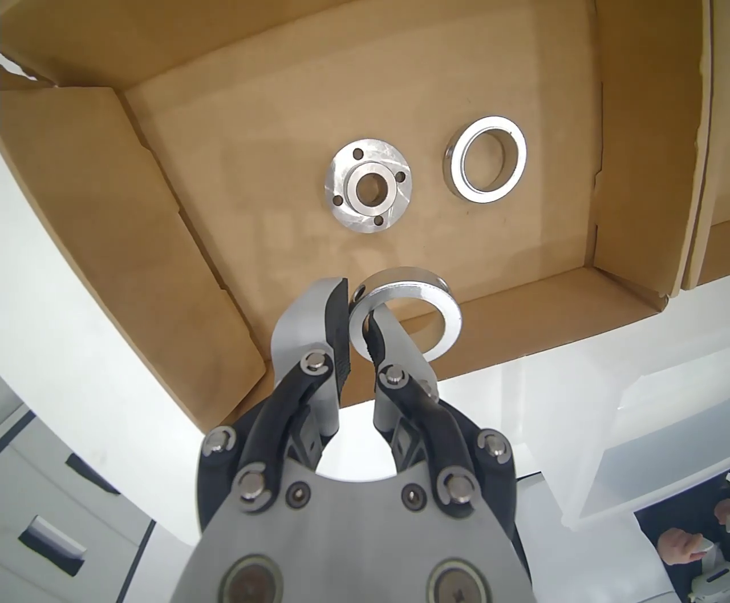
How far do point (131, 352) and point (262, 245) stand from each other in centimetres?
14.9

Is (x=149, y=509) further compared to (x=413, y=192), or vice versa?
(x=149, y=509)

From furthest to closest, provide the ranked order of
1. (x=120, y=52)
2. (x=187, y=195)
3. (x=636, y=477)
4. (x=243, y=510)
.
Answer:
1. (x=636, y=477)
2. (x=187, y=195)
3. (x=120, y=52)
4. (x=243, y=510)

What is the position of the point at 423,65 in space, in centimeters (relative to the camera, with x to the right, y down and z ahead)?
(3.9, -14.0, 15.2)

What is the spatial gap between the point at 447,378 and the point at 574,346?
89 millimetres

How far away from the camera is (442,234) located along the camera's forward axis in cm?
19.6

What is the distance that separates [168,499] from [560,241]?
50.2cm

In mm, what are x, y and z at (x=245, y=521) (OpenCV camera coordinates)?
(-23, 44, 54)

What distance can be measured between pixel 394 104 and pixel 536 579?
23.13 inches

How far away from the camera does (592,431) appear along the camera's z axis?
166 millimetres

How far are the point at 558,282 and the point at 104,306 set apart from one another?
0.296 m

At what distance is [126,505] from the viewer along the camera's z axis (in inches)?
21.12

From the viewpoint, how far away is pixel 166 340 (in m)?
0.154

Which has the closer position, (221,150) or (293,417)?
(293,417)

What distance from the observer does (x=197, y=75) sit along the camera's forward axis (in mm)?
146

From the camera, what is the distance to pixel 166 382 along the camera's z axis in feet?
0.498

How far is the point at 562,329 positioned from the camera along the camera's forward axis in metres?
0.176

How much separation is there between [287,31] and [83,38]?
98mm

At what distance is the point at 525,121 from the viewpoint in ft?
0.549

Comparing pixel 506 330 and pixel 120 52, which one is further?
pixel 506 330

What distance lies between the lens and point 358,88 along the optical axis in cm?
15.5

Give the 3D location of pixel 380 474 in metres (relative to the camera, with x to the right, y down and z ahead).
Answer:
(0.030, 0.203, 0.323)

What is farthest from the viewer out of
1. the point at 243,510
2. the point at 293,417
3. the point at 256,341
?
the point at 256,341
